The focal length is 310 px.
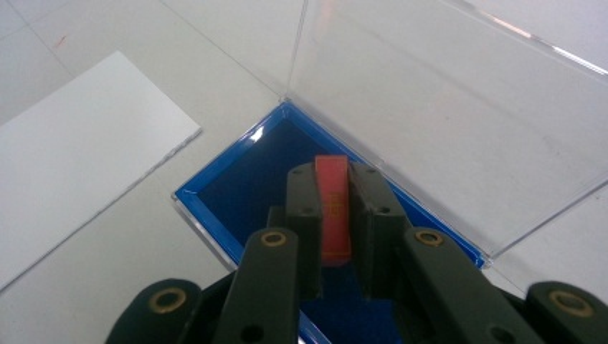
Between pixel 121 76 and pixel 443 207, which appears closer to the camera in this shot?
pixel 443 207

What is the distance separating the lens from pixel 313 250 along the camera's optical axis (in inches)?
3.11

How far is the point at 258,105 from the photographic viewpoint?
205 mm

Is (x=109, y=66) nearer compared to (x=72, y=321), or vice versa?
(x=72, y=321)

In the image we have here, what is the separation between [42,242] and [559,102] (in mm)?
317

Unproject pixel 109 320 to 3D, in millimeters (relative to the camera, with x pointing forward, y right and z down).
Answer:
(154, -96, 74)

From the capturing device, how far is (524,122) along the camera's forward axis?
0.19 metres

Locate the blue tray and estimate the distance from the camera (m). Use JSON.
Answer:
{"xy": [244, 178], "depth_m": 0.165}

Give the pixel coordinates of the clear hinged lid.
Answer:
(438,92)

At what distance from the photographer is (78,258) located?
16.8 centimetres

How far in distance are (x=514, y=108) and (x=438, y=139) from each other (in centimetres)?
5.5

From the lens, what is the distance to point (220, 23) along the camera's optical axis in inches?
9.52

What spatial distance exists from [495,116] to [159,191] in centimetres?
20.7

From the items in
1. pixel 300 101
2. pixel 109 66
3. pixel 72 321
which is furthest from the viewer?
pixel 109 66

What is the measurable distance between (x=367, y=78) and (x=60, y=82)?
0.22 meters

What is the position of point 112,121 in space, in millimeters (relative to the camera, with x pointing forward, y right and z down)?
(206, -127, -34)

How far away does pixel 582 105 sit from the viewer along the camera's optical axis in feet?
0.63

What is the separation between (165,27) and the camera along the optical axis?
0.799 ft

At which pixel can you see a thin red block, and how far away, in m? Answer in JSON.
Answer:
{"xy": [331, 208], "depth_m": 0.097}

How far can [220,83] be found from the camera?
0.21 m
